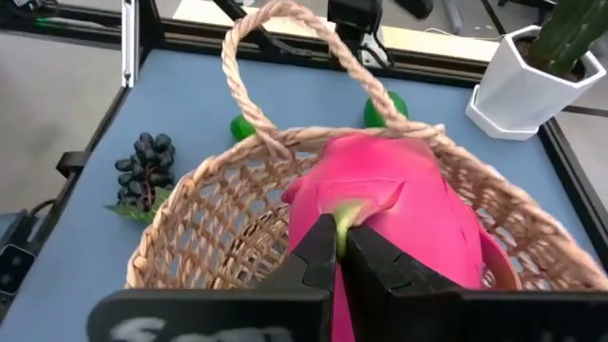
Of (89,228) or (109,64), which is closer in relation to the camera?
(89,228)

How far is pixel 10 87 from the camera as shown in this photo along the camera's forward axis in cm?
153.3

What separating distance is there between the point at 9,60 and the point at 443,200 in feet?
7.579

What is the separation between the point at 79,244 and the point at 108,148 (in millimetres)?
141

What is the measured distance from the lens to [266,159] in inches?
9.53

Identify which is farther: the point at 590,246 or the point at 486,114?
the point at 486,114

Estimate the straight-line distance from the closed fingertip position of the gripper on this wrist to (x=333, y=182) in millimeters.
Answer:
20

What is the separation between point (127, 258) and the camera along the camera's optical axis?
354mm

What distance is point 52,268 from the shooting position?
337 mm

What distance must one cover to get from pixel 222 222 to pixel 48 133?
1619 millimetres

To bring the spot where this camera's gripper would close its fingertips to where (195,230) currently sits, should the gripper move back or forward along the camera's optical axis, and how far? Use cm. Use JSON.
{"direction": "forward", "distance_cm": 12.2}

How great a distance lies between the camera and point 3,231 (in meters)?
0.316

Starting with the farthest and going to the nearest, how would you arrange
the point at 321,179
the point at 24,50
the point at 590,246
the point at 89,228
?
the point at 24,50 > the point at 590,246 > the point at 89,228 > the point at 321,179

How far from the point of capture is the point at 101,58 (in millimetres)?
1720

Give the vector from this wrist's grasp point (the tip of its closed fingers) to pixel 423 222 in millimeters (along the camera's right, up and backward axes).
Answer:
(33, 0, -5)

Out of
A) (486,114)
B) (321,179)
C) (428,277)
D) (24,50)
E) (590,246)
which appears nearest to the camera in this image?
(428,277)

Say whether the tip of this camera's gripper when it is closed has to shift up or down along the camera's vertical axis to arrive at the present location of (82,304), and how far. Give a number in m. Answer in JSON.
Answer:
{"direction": "down", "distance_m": 0.121}

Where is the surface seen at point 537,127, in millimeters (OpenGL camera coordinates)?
(395, 77, -517)

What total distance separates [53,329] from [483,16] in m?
3.090

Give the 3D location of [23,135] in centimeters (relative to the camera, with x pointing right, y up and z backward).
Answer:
(-129.3, 17.1, -139.4)

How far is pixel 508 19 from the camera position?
8.042ft

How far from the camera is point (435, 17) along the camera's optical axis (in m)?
2.393

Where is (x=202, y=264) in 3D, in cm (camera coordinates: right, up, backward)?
(-8.2, -7.4, -24.6)

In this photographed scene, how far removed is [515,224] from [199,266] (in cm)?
22.6

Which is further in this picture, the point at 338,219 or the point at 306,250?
the point at 338,219

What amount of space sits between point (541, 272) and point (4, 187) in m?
1.750

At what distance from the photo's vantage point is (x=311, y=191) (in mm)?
124
